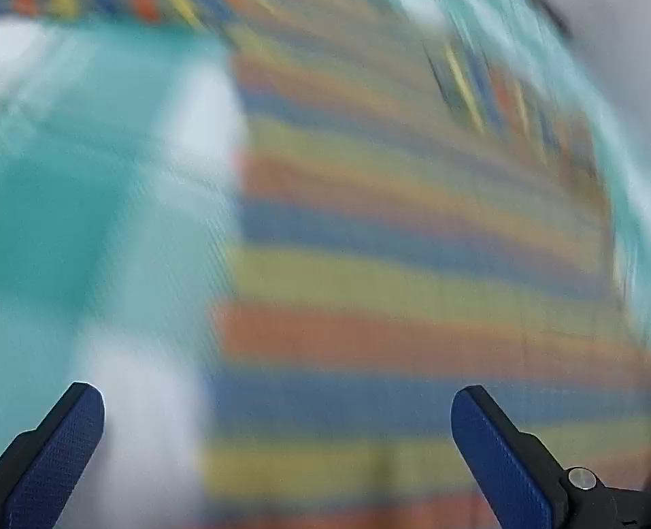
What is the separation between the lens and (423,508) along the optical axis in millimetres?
135

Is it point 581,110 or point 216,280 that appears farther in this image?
point 581,110

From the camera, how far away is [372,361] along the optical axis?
15.5 cm

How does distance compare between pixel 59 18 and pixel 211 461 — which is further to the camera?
pixel 59 18

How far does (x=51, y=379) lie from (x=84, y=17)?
214 mm

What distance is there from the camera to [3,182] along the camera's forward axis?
126 millimetres

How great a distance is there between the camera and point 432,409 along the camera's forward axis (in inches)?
6.07

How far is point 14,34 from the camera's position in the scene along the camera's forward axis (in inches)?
6.46

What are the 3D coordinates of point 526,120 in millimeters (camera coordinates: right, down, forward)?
(186, -128, 336)

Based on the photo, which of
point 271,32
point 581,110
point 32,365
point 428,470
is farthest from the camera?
point 581,110

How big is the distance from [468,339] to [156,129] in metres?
0.168

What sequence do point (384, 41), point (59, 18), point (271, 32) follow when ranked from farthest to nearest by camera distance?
point (384, 41)
point (271, 32)
point (59, 18)

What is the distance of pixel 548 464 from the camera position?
71 millimetres

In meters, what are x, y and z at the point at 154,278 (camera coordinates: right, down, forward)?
(-0.060, 0.005, 0.139)

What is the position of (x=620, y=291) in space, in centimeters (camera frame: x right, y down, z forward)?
(23.0, 2.0, 26.6)

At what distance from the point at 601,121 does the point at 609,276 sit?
0.337 meters

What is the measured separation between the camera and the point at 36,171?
135 mm

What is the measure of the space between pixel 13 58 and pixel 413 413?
0.255 m

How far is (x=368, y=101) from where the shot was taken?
0.798 feet

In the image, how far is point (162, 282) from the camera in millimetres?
140

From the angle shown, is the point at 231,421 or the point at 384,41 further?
the point at 384,41

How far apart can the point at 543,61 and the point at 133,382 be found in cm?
64.5

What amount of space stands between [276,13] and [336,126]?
0.122 meters
